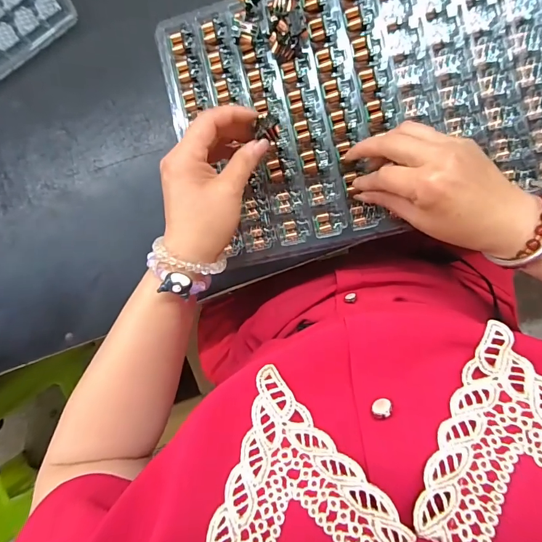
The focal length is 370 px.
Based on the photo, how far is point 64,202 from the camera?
39.4 centimetres

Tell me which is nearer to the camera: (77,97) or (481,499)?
(481,499)

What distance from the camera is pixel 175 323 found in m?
0.284

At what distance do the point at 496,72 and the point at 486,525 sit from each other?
12.69 inches

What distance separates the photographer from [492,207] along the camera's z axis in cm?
25.3

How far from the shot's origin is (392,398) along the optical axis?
21.3 cm

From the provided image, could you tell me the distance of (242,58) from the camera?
0.321 metres

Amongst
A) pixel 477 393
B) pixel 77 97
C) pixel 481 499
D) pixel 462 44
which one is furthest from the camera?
pixel 77 97

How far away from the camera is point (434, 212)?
0.855 ft

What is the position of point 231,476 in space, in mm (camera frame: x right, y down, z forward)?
(-20, 100, 198)

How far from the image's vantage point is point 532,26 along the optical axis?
291 mm

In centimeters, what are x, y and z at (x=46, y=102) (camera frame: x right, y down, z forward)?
(-24.6, -18.6, 38.8)

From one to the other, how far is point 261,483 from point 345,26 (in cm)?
34.4

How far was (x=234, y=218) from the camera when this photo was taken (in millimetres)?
268

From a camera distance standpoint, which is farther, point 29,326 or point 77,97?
point 29,326

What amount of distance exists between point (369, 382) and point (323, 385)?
2.6 centimetres

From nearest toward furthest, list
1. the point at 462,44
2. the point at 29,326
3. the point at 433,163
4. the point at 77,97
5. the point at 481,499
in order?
the point at 481,499 → the point at 433,163 → the point at 462,44 → the point at 77,97 → the point at 29,326

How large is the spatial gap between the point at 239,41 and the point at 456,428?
0.329 m

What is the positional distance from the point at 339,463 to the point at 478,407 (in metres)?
0.075

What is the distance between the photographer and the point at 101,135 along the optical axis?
1.257 ft

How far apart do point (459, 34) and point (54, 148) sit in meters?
0.415

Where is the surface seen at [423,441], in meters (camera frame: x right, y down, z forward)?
(0.075, 0.083, 0.196)

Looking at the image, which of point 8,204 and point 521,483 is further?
point 8,204
